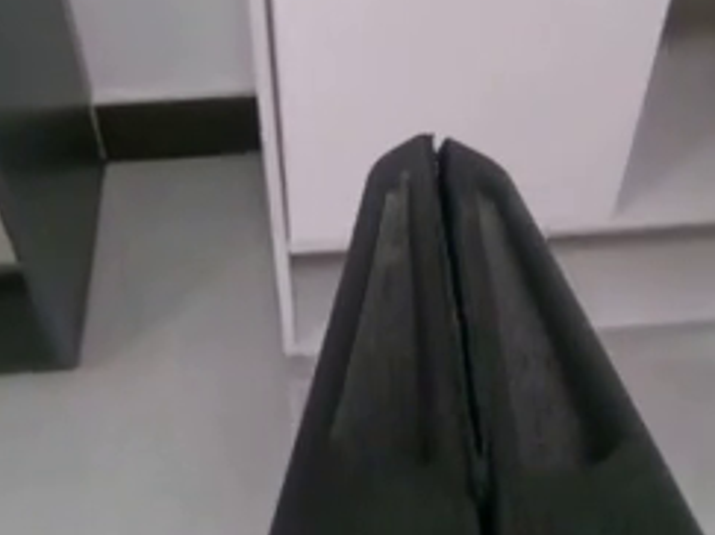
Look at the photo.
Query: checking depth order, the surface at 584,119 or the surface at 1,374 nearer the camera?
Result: It looks like the surface at 584,119 is nearer.
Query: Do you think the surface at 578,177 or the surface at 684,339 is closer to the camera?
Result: The surface at 578,177 is nearer the lens.
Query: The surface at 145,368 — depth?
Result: The surface at 145,368 sits about 78.2 centimeters away.
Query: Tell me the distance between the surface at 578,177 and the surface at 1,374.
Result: I'd say 47.7 centimeters.
